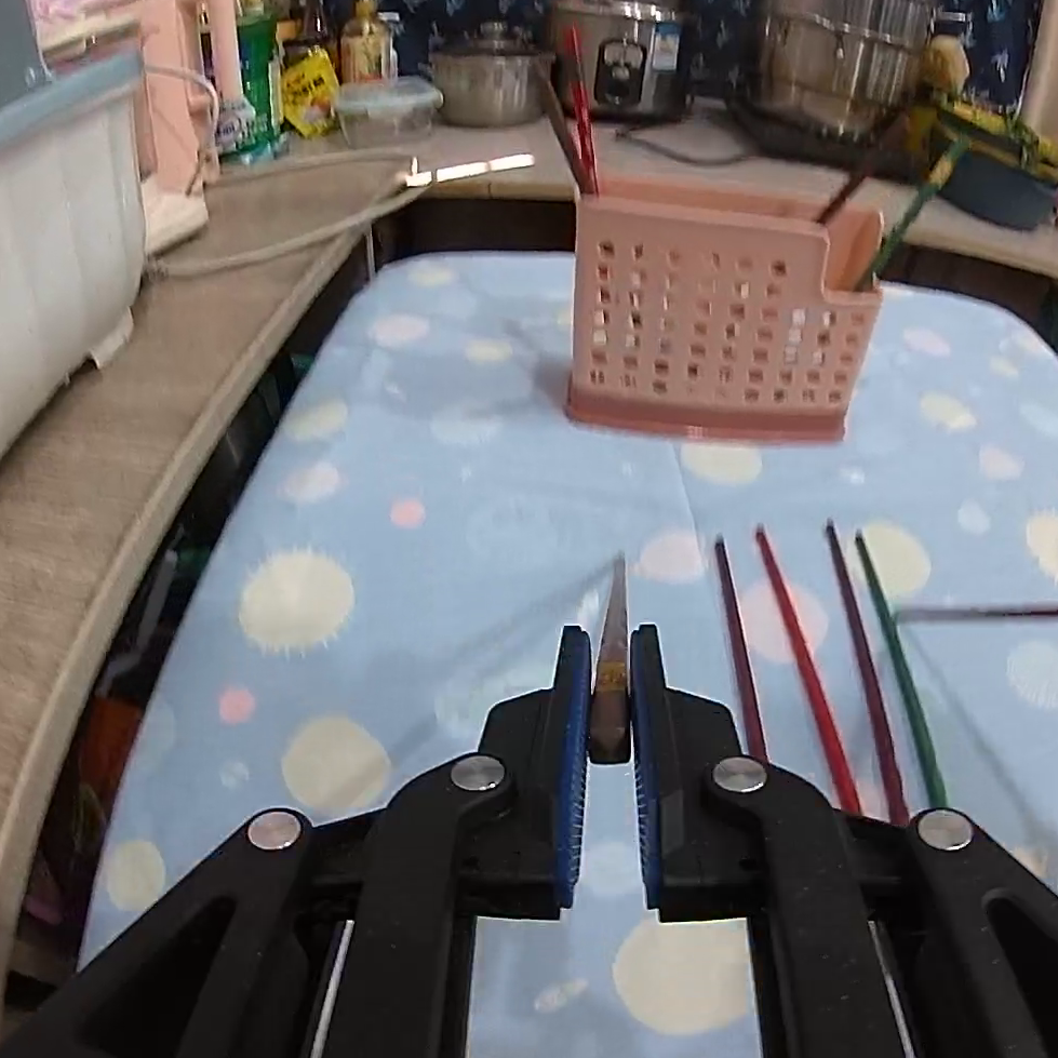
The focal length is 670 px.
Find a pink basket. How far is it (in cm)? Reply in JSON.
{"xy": [718, 318], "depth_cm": 36.4}
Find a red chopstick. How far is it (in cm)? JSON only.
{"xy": [784, 601], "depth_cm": 32.0}
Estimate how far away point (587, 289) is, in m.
0.362
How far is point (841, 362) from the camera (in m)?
0.391
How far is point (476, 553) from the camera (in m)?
0.334
